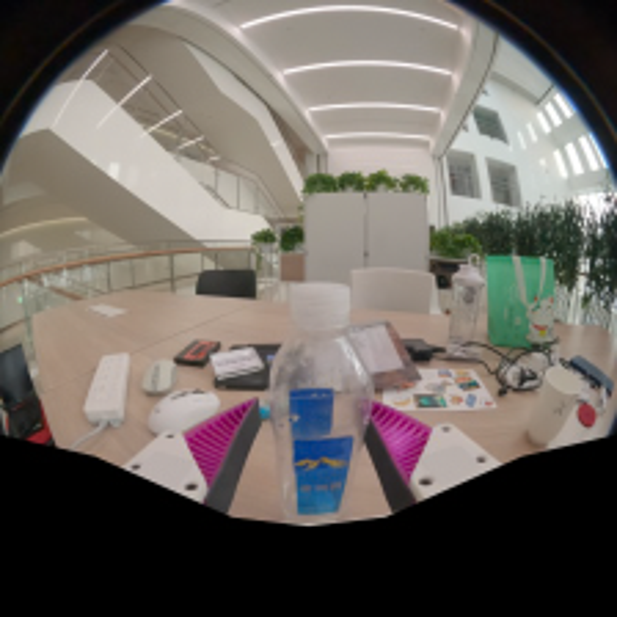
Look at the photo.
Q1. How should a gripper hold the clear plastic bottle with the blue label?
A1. Grip it gently around its body and keep it upright, so the thin plastic isn't crushed.

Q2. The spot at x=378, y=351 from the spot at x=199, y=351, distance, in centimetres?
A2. 39.5 cm

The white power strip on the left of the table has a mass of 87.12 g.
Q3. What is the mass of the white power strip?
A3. 87.12 g

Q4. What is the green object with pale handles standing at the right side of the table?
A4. It is a green bag, like a tote or gift bag.

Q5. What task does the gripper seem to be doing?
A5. It seems to be grasping a plastic bottle on a table, to pick it up or put it down.

